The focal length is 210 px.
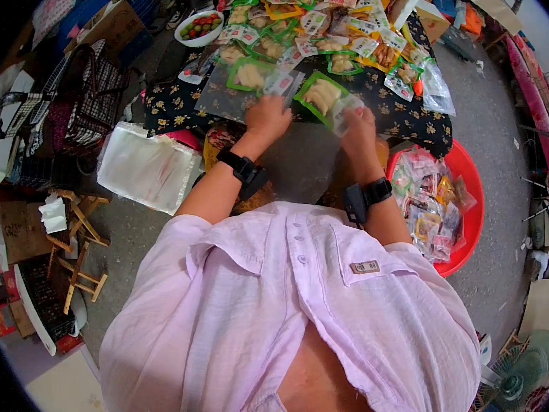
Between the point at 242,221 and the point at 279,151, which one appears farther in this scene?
the point at 279,151

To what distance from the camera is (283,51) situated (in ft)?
1.280

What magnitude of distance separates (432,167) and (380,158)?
1.917ft

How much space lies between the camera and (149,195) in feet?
1.784

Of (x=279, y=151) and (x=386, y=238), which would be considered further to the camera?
(x=279, y=151)

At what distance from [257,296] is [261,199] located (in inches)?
12.74

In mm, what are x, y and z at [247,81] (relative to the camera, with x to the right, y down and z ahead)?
(-63, -268, 396)

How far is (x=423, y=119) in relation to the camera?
395 millimetres

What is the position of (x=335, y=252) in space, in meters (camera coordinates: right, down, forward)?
(0.068, 0.052, 0.225)

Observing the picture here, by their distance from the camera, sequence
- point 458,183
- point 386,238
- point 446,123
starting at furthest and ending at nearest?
point 458,183 → point 446,123 → point 386,238

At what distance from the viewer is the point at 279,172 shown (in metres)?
0.906

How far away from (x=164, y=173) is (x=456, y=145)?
122.4 cm

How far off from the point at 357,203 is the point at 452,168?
0.976 meters

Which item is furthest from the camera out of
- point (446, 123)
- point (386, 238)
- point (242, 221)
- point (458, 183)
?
point (458, 183)

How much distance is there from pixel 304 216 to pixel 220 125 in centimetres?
29.5

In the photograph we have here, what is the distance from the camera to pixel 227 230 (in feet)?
0.802

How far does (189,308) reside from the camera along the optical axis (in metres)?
0.157

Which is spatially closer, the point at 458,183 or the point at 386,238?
the point at 386,238

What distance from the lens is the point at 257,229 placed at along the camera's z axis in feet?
0.809

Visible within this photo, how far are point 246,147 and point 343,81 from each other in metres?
0.286

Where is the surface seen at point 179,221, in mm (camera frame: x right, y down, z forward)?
(-136, 22, 277)

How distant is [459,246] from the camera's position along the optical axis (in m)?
0.675

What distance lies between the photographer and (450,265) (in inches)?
27.13
